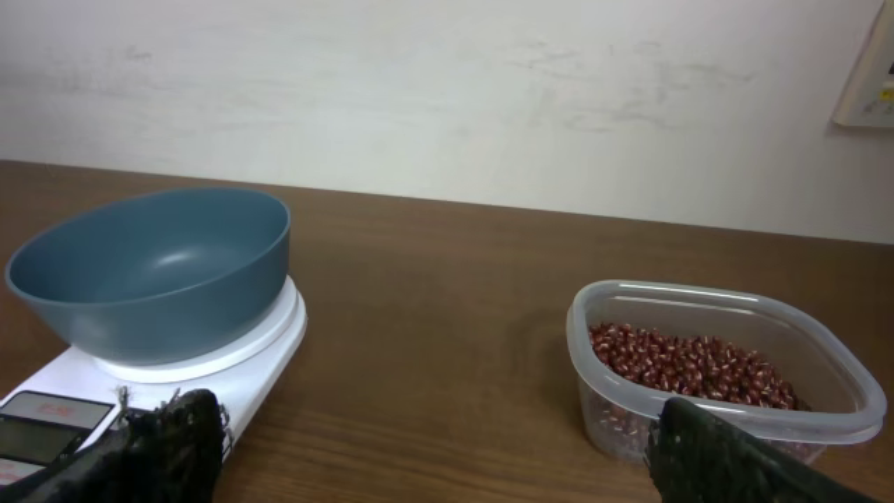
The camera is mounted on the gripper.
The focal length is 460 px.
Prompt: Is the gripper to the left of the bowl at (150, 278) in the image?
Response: no

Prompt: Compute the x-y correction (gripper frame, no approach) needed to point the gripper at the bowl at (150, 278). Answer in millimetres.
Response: left 239, then down 101

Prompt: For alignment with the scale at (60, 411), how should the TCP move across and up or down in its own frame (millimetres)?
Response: left 236, then down 134

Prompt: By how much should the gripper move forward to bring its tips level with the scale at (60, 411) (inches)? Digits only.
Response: 5.4

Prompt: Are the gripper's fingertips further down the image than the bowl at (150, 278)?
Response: yes

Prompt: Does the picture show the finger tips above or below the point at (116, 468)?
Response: above

